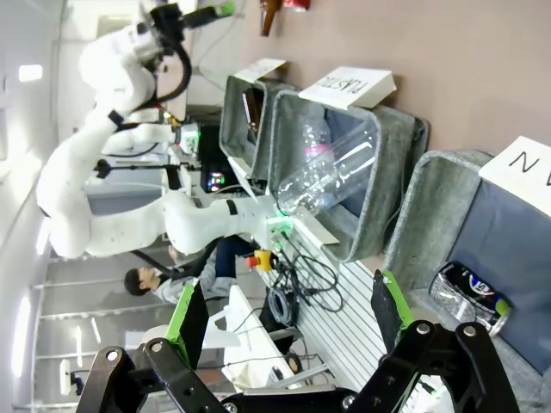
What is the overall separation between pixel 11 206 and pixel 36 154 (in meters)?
1.02

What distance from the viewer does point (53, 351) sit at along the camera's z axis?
84.12 inches

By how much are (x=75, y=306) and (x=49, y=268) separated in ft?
2.23

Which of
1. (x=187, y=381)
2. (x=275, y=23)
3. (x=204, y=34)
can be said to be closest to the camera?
(x=187, y=381)

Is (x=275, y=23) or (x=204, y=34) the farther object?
(x=204, y=34)

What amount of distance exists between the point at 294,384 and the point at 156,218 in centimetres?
59.3

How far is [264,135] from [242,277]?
175.9 cm

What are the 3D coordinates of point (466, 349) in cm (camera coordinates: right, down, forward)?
(5.9, 4.4, 8.0)

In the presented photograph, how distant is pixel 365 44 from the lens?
458 mm

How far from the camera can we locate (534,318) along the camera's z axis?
0.26 m

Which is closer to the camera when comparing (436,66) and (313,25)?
(436,66)

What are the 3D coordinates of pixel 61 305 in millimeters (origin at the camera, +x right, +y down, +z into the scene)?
(-2268, 963, 2593)

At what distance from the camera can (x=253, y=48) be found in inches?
31.54

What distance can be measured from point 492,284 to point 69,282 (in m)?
3.69

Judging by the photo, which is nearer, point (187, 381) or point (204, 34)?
point (187, 381)

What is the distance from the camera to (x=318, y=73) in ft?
1.89

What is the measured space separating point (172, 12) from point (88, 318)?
3.09 metres

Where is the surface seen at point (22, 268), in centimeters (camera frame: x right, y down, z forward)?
(-264.1, 58.1, 239.8)

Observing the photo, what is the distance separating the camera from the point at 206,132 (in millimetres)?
1801

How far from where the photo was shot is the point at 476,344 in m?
0.08

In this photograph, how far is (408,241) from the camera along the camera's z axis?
0.36m

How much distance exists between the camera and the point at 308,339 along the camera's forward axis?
93.0 centimetres

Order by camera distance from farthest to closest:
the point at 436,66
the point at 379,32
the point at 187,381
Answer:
the point at 379,32 → the point at 436,66 → the point at 187,381
